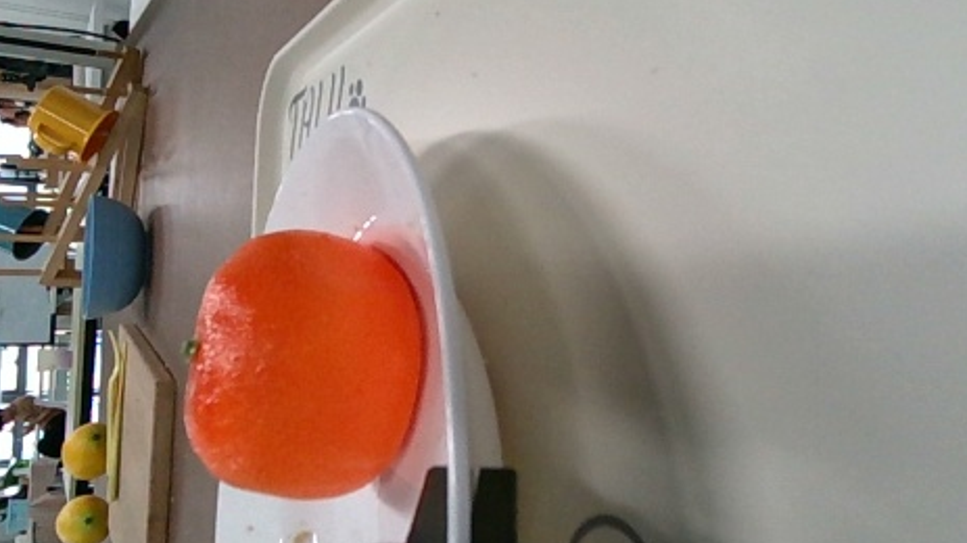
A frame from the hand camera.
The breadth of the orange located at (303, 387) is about 5.7 centimeters.
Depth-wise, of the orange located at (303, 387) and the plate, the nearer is the orange.
